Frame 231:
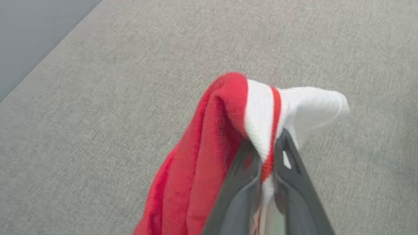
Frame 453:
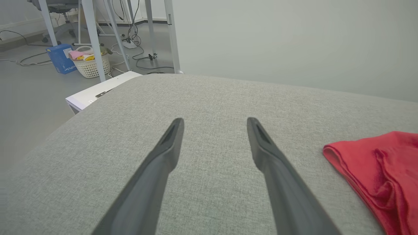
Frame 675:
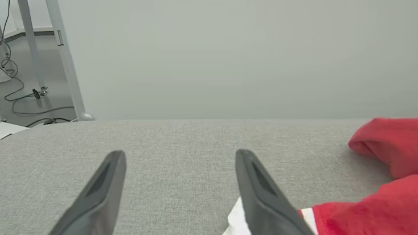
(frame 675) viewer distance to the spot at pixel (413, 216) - 8.1 in
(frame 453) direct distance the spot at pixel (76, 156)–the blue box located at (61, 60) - 57.0 in
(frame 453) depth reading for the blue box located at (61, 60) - 46.6 in
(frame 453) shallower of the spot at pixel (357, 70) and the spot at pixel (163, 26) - The spot at pixel (357, 70)
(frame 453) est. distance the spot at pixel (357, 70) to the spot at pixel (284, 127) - 18.0 in
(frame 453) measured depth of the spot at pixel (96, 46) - 34.2 in
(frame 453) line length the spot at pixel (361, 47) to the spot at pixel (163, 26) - 111.0 in
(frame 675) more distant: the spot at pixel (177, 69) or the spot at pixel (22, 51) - The spot at pixel (22, 51)
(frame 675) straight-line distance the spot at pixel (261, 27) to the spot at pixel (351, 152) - 13.0 in
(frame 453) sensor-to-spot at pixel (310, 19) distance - 17.4 in
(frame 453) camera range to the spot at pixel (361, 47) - 17.4 in
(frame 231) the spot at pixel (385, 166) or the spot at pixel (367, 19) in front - The spot at pixel (385, 166)
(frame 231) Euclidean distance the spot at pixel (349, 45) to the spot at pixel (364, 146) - 4.8 in
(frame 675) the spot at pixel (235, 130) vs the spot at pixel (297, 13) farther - The spot at pixel (297, 13)
